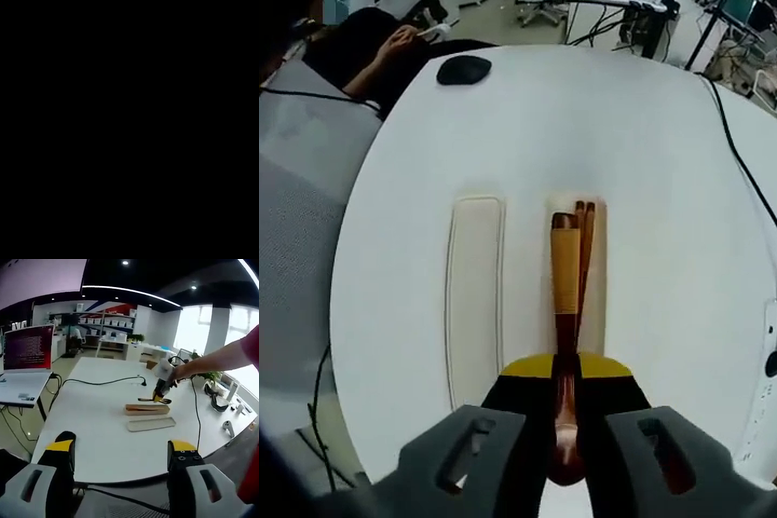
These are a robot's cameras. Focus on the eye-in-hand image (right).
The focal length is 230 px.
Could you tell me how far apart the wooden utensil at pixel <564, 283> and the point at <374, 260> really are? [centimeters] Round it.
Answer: 23 cm.
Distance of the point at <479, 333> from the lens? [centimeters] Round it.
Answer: 20 cm.
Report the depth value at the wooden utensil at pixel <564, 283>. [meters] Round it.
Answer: 0.12 m.
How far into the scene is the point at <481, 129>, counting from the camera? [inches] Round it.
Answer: 10 in.
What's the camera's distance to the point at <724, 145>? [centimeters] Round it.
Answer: 20 cm.
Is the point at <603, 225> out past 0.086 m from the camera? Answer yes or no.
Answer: Yes.
